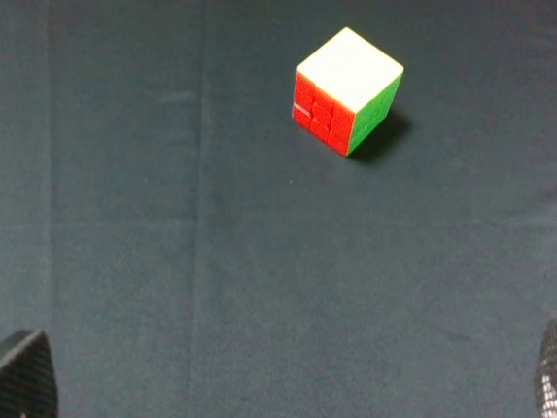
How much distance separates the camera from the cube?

~33.9 centimetres.

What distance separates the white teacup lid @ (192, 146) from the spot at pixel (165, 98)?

Not found.

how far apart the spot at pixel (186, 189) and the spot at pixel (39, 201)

~8.6 centimetres.

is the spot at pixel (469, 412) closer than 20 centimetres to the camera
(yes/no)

No.

